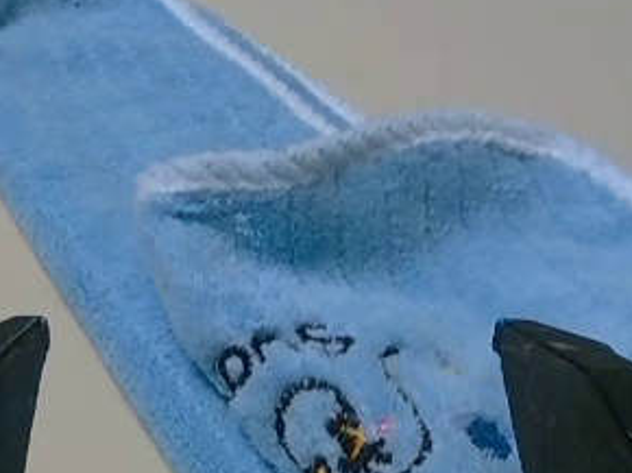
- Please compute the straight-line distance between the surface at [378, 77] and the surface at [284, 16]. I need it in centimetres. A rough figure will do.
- 6 cm
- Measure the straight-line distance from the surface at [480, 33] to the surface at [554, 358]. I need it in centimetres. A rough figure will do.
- 29 cm
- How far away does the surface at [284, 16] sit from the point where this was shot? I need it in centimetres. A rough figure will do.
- 38 cm
